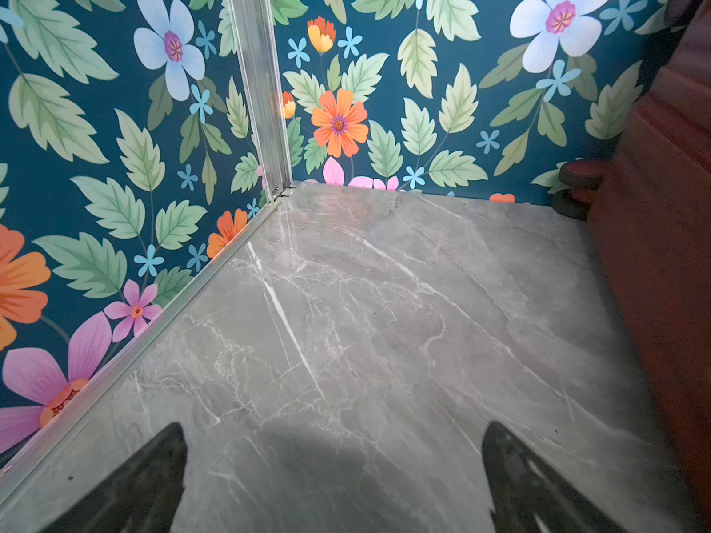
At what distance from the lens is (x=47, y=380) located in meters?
0.222

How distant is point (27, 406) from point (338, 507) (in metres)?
0.252

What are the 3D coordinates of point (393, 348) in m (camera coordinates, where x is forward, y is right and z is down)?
(0.232, 0.028, 0.060)

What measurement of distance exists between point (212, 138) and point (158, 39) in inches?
3.86

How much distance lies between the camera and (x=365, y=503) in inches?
6.16

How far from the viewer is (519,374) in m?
0.214

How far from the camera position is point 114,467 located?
173mm

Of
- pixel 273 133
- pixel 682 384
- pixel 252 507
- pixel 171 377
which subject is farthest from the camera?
pixel 273 133

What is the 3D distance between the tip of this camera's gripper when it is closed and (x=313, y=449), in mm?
100

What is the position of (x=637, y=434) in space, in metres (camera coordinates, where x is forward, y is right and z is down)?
(0.184, 0.167, 0.093)

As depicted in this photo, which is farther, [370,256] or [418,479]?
[370,256]

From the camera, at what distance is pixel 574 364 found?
22.0cm

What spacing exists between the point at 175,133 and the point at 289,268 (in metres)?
0.180

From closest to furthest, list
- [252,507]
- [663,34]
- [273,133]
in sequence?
[252,507] < [663,34] < [273,133]

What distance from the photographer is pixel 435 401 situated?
0.654 ft

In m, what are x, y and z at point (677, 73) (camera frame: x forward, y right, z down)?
(0.257, 0.260, -0.146)

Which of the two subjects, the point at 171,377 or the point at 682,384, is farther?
the point at 171,377

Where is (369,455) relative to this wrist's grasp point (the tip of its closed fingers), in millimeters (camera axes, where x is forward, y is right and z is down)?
(81, 14, 52)

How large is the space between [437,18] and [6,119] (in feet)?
1.300

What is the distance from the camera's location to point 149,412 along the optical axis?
0.651 feet

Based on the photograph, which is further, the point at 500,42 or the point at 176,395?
the point at 500,42

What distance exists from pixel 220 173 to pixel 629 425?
43.3 cm

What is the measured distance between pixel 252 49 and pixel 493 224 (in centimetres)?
37.3

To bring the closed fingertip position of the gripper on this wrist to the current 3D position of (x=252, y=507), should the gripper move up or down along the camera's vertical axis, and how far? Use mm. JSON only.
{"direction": "down", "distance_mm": 69}

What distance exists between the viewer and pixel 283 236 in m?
0.365

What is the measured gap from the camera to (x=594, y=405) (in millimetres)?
197

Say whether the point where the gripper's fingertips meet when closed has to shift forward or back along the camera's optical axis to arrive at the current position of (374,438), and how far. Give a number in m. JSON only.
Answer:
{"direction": "forward", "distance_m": 0.088}
